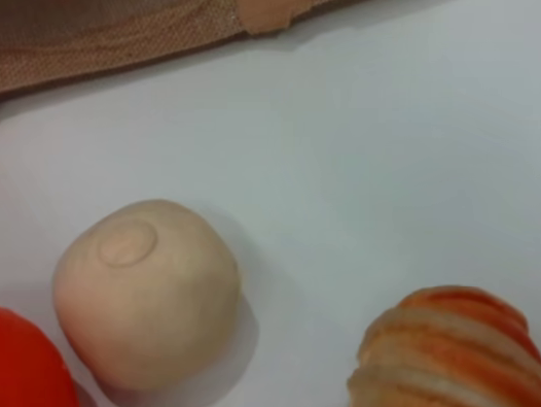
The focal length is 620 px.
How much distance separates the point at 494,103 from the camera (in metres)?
0.289

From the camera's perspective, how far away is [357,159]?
26.6 centimetres

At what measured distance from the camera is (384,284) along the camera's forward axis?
0.751 ft

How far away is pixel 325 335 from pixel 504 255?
7.7 centimetres

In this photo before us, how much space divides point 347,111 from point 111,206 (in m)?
0.113

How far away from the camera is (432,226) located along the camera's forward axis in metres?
0.245

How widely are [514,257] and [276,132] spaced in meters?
0.110

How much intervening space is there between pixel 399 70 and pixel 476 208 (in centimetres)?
8.5

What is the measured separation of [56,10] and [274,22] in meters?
0.105

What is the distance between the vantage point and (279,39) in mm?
314

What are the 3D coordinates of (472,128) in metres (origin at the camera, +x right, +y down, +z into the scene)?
(0.090, -0.033, 0.279)

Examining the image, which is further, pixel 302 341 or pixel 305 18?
pixel 305 18

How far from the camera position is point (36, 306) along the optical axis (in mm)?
224

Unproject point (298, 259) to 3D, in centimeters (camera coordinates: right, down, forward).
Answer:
(1.1, 2.1, 23.5)

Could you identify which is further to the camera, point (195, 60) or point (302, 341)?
point (195, 60)

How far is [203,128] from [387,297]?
0.111 meters

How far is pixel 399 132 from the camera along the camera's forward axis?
276 mm

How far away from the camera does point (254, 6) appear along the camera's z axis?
1.015 ft

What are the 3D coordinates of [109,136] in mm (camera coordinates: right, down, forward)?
(-70, -29, 272)

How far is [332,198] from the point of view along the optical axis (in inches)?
9.98
